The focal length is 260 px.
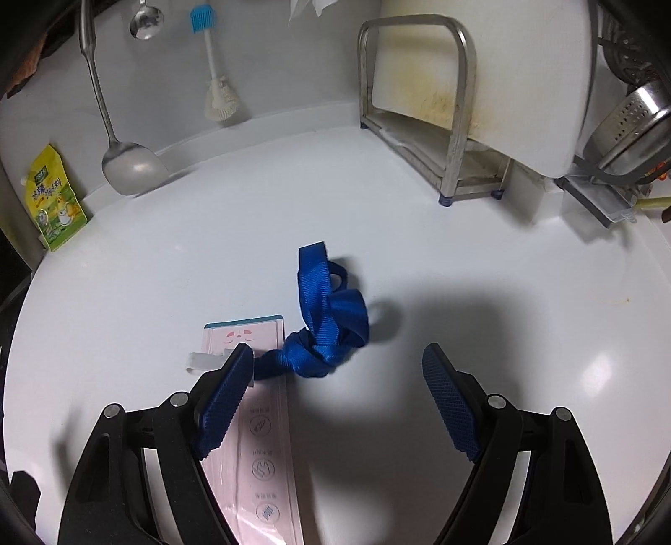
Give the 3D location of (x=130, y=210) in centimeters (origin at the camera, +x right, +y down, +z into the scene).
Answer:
(-29.0, -10.6, 26.4)

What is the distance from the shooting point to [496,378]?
121mm

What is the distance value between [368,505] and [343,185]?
0.251 m

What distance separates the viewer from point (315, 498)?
0.303 feet

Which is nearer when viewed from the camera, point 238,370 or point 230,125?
point 238,370

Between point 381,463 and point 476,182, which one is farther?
point 476,182

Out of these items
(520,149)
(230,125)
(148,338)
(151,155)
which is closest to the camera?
(520,149)

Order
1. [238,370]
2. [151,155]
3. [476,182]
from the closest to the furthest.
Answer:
1. [238,370]
2. [476,182]
3. [151,155]

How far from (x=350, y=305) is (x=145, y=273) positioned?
0.653ft

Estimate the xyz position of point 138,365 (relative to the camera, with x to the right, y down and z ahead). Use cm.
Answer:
(-14.0, 5.6, 13.5)

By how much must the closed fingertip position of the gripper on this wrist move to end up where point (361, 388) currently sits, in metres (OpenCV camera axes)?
(0.011, 0.017, -0.003)

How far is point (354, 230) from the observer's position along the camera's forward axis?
0.196 m

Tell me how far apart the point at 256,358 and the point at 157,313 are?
10.1cm

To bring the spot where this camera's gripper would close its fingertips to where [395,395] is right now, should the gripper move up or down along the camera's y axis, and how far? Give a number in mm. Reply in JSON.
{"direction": "down", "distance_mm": 20}

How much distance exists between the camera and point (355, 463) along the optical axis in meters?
0.103

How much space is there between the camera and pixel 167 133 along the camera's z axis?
0.260 m

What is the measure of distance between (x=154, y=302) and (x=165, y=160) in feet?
0.826

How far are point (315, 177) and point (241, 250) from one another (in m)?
0.114

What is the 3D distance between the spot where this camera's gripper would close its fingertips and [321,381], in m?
0.017

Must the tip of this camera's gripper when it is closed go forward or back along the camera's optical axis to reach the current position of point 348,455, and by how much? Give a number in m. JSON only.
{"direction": "back", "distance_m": 0.024}

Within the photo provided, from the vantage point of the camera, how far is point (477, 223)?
0.645 ft

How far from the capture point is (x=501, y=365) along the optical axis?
0.125 metres

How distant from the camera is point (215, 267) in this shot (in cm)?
18.3

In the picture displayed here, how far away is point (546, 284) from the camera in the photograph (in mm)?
155

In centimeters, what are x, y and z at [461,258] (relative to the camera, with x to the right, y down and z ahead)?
(9.2, -2.0, 17.4)

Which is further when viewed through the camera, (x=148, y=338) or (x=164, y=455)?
(x=148, y=338)

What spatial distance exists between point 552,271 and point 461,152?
4.96 inches
